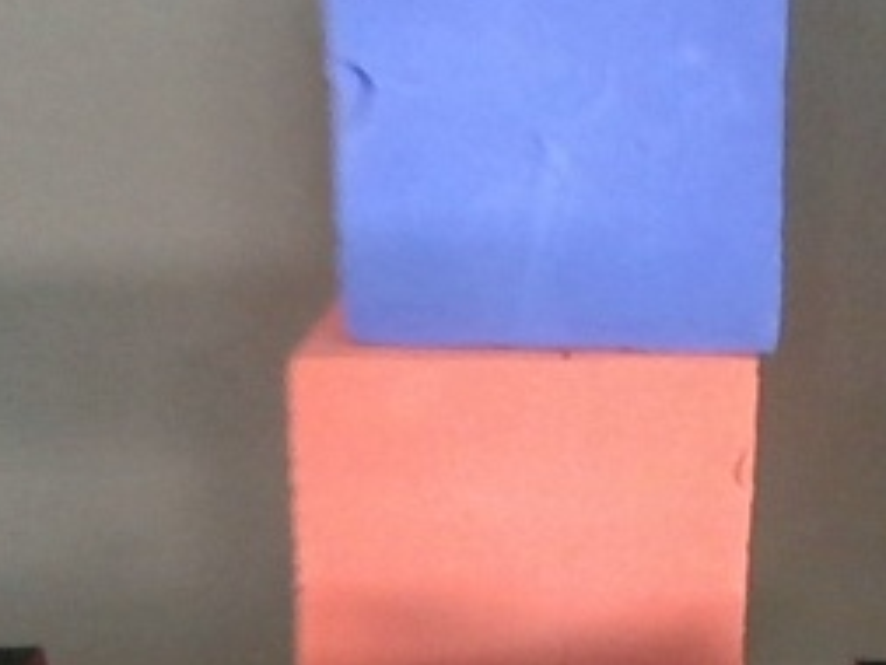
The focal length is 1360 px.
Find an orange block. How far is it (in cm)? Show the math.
Position in the image: (520, 523)
Opposite edges: (295, 540), (746, 551)
Apparent span = √((746 − 295)² + (551 − 540)²) = 451 px
Physical span ≈ 5.9 cm
Depth = focal length × physical span / apparent span = 1360 × 5.9 / 451 = 17.8 cm
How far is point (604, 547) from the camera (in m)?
0.177
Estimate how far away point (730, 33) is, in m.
0.168
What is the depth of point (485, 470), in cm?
17.7
